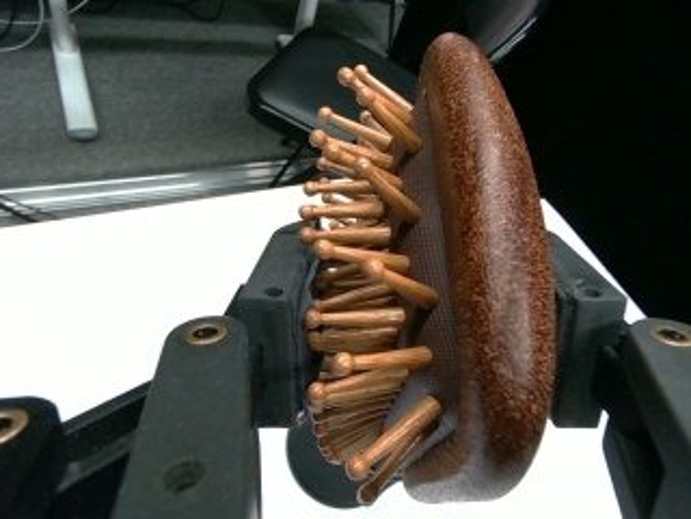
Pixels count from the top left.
Question: Is the hairbrush at pixel (478, 269) less than 17 centimetres out from the lens? Write 1 for yes and 0 for no.
Answer: 1

Question: depth of pixel (424, 288)
Answer: Approximately 8.2 centimetres.

Question: For this image, determine the depth of pixel (55, 109).
Answer: Pixel (55, 109) sits about 132.1 centimetres away.

Question: How far off is the hairbrush at pixel (478, 269) from pixel (353, 65)?
Answer: ~109.6 centimetres

